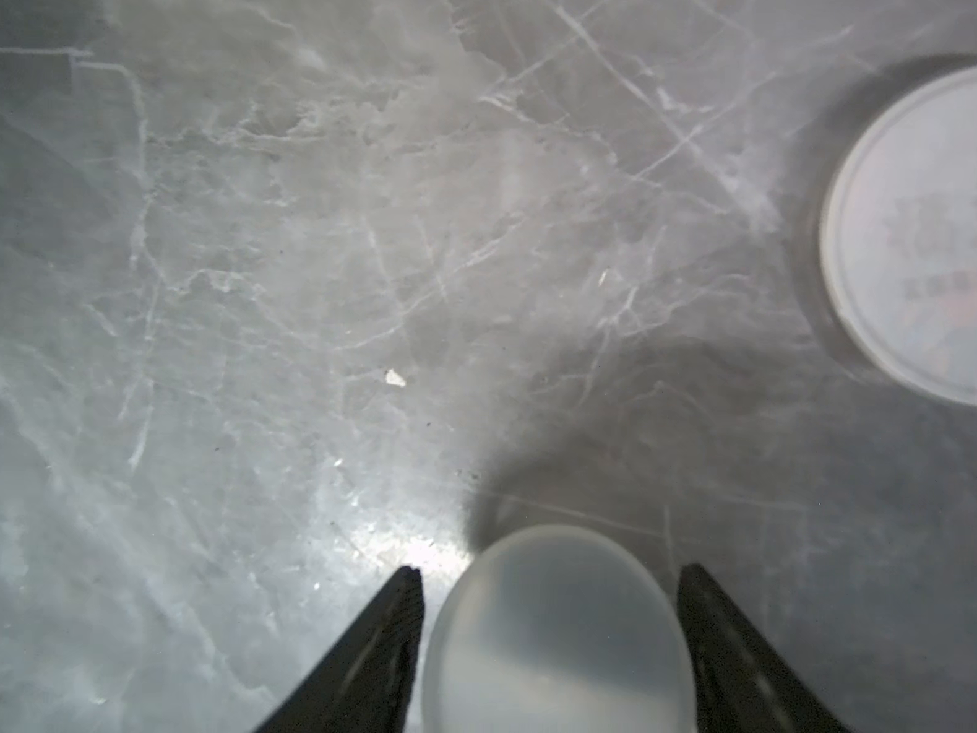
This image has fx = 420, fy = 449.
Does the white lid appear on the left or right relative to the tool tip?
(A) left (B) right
(B)
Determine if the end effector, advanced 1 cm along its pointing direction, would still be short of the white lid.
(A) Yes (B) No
(A)
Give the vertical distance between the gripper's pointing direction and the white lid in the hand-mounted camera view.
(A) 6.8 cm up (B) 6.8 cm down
(A)
